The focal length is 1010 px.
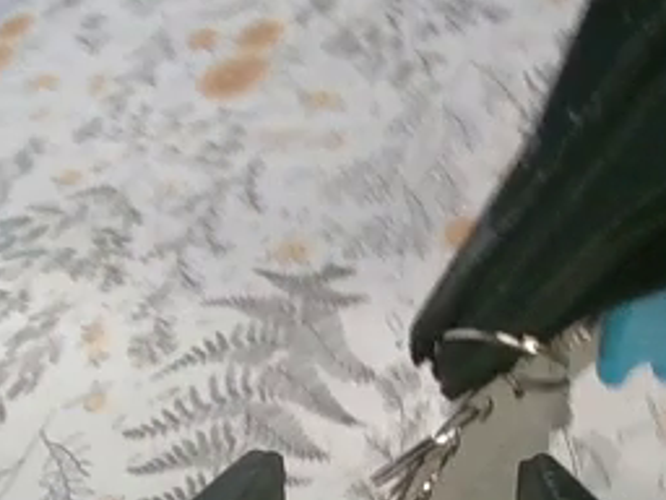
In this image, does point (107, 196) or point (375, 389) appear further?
point (107, 196)

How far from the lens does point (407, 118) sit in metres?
0.514

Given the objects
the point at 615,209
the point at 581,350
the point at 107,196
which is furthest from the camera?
the point at 107,196

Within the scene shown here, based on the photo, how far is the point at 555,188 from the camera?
0.146 meters

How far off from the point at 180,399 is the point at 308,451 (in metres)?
0.067

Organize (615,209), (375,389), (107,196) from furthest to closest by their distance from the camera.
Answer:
(107,196)
(375,389)
(615,209)

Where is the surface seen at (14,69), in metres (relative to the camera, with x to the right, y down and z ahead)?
(-0.201, -0.113, 0.673)

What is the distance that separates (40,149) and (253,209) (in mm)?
164

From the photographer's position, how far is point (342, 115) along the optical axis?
0.532m

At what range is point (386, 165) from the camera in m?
0.492

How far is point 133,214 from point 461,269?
384 millimetres

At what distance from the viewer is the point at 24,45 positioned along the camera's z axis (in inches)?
27.36

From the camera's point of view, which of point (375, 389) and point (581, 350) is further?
point (375, 389)

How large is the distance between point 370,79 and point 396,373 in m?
0.208

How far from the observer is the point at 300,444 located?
1.255 feet

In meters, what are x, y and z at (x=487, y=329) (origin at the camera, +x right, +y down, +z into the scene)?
(0.024, 0.012, 0.155)

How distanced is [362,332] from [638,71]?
0.938 feet

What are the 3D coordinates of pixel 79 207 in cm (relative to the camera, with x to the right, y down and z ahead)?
(-13.0, -2.1, 54.1)

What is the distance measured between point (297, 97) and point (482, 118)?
0.362 feet

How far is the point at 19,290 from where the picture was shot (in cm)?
50.3

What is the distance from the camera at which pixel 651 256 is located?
168 mm

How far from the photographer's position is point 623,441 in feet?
1.118
